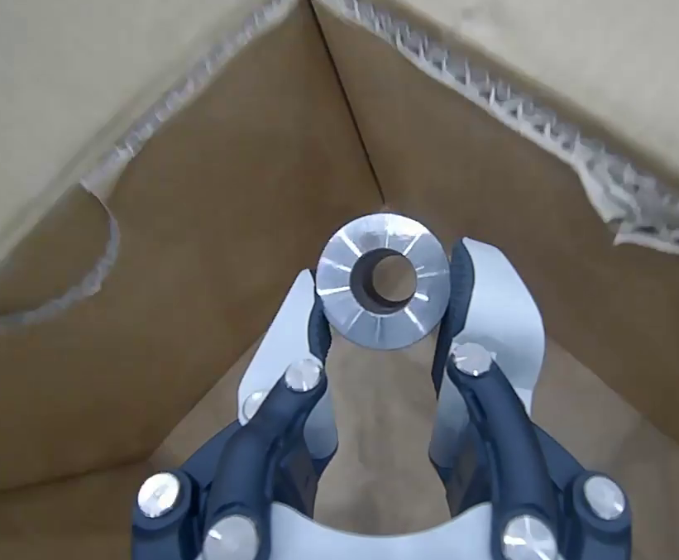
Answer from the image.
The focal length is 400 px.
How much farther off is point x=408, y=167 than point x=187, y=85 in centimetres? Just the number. 4.8
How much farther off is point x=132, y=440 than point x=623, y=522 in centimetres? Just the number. 17.0
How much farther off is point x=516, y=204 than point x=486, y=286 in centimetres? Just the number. 2.4
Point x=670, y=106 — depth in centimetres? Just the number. 7.4
